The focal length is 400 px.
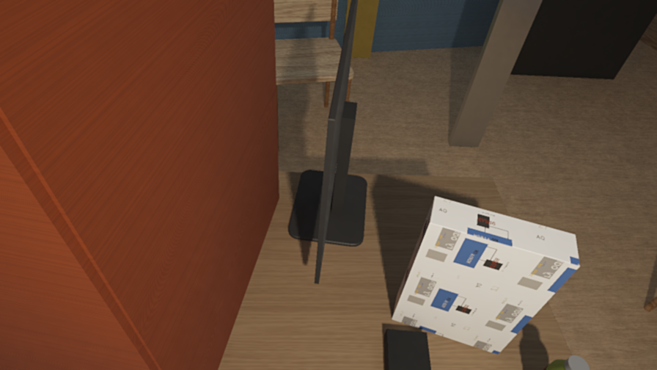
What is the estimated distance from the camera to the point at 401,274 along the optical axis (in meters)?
0.840

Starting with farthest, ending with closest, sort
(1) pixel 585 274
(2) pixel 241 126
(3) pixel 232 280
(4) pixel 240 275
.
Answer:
(1) pixel 585 274 → (4) pixel 240 275 → (3) pixel 232 280 → (2) pixel 241 126

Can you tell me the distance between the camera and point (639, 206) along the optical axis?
214.9 cm

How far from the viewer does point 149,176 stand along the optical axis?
35.0cm

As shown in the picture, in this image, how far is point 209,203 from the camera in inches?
19.92

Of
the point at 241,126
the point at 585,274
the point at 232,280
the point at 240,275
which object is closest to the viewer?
the point at 241,126

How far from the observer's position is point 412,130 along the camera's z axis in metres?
2.484

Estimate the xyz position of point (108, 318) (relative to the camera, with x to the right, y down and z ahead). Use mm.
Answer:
(-190, 116, 346)

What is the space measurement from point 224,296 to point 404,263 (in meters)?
0.393

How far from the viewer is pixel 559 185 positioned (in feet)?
7.295

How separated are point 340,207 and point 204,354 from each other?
17.08 inches

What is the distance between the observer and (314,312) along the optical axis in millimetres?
766

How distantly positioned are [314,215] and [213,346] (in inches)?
14.75

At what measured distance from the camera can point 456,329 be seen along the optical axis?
719mm

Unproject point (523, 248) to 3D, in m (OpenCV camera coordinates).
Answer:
(0.262, 0.085, 0.539)

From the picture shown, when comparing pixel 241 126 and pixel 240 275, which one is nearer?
pixel 241 126

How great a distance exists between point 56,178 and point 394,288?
26.82 inches

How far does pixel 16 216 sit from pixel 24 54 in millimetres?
106

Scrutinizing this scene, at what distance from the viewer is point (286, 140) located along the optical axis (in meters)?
2.330

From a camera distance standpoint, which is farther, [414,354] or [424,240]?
[414,354]

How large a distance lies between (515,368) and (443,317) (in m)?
0.162

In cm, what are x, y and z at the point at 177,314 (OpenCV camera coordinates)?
(-17.6, 15.1, 46.6)
